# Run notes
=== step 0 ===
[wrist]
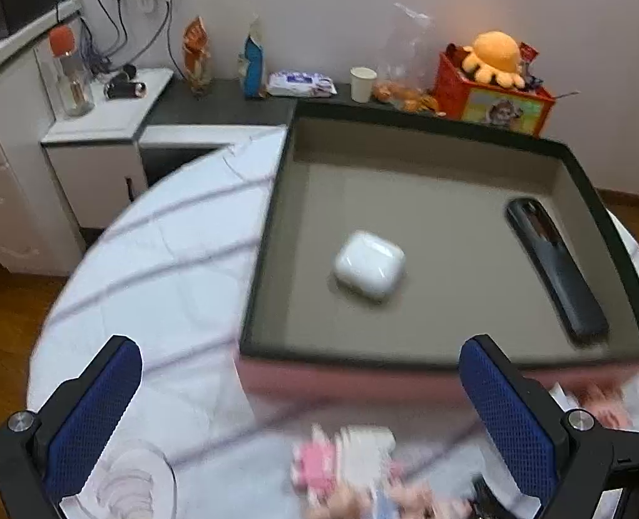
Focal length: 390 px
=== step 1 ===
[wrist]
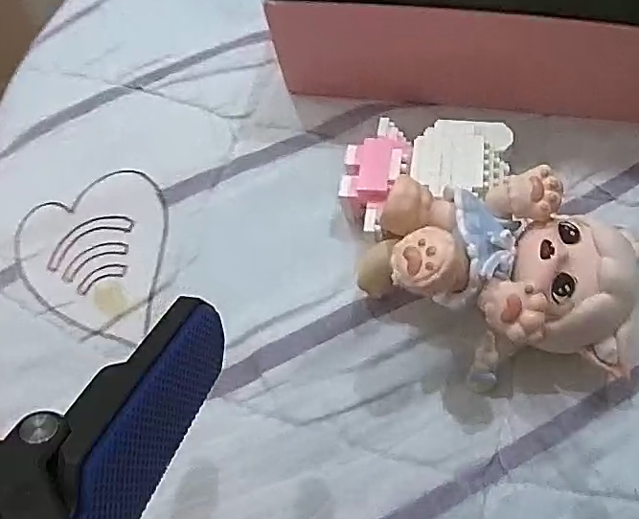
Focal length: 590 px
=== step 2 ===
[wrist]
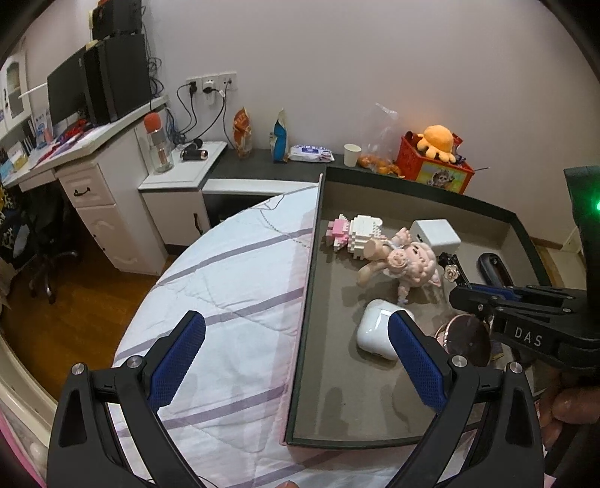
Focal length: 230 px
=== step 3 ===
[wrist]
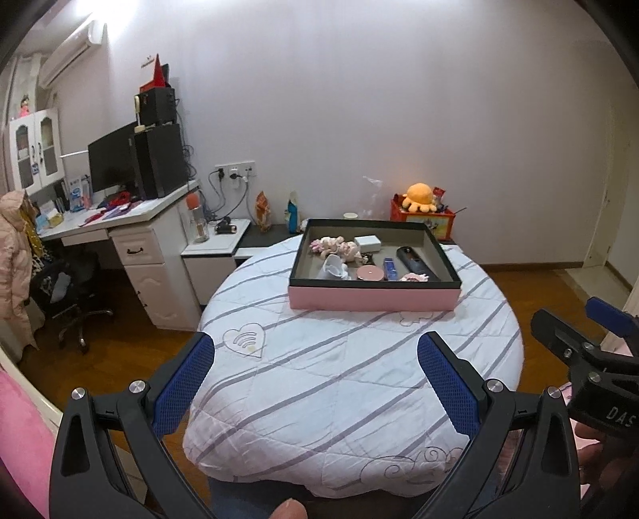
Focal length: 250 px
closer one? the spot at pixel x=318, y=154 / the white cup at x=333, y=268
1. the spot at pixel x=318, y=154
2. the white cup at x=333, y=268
2. the white cup at x=333, y=268
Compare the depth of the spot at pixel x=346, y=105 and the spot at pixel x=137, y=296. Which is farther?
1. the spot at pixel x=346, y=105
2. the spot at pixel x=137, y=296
2. the spot at pixel x=137, y=296
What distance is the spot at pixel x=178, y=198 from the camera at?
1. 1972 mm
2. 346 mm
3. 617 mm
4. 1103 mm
4. 1103 mm
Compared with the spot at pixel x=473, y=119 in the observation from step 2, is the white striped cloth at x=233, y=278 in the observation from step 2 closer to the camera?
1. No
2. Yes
2. Yes
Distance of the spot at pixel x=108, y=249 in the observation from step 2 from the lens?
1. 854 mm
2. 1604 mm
1. 854 mm
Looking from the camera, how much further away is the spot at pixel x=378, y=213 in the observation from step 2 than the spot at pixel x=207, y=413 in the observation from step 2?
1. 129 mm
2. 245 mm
1. 129 mm
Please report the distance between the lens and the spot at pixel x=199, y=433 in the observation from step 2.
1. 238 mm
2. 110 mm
2. 110 mm
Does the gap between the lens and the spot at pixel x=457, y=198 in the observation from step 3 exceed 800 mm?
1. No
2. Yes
2. Yes
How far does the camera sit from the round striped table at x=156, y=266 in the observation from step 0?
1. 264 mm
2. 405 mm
1. 264 mm
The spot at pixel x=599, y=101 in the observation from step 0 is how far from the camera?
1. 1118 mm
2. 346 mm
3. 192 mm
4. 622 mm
1. 1118 mm
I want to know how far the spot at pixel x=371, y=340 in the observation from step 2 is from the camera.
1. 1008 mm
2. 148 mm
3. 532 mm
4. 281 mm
2. 148 mm
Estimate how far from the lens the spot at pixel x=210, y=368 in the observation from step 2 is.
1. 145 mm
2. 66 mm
1. 145 mm
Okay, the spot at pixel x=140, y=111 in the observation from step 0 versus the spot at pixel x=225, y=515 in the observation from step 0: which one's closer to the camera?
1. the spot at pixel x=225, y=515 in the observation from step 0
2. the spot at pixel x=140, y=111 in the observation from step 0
1. the spot at pixel x=225, y=515 in the observation from step 0
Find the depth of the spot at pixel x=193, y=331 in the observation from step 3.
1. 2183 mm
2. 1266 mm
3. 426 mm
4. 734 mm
2. 1266 mm
